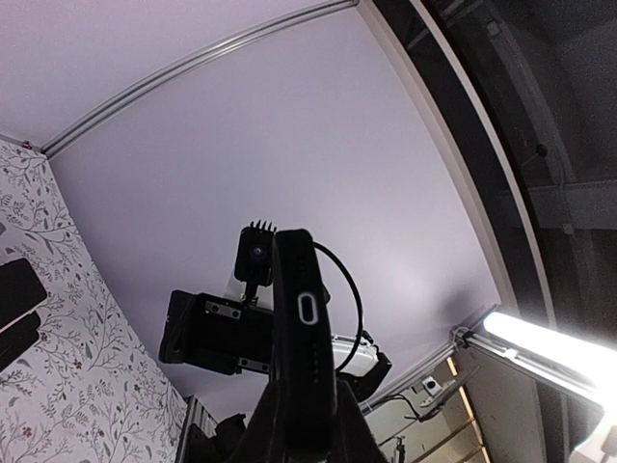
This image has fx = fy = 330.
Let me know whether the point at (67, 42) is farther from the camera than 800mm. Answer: No
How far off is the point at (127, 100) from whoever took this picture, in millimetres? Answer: Approx. 684mm
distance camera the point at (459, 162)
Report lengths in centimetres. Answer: Approx. 246.7cm
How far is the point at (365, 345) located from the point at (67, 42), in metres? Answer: Approx. 0.745m
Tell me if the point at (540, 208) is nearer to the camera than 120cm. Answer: No
